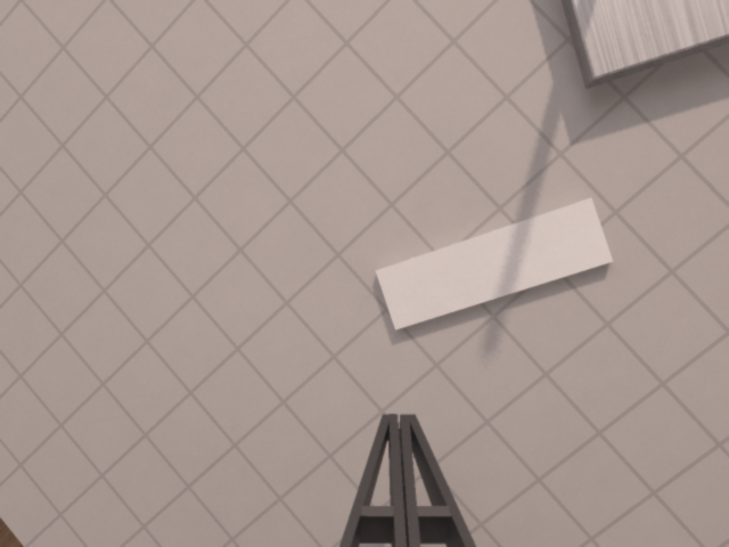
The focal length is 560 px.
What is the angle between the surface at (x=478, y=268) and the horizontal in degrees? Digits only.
0
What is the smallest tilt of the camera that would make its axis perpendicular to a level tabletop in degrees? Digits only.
11
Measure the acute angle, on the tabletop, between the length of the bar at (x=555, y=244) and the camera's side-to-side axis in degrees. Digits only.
19
